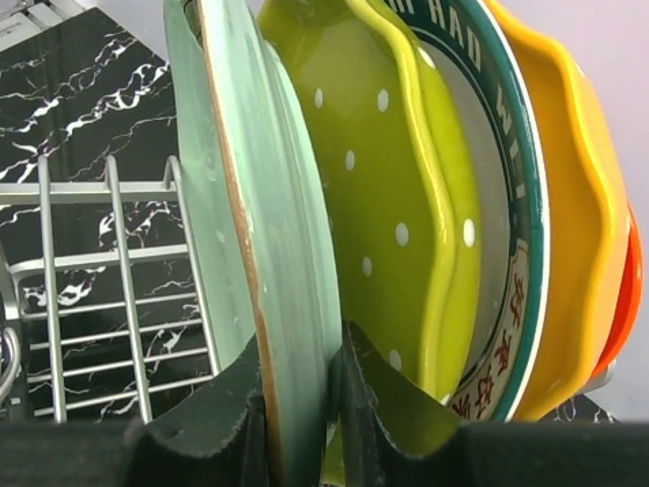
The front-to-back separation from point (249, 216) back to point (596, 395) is 466 mm.
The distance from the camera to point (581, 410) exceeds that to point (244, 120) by 461 mm.
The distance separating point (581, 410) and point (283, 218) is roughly 560 mm.
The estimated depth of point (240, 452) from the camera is 59 mm.
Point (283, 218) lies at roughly 98 mm from the camera.
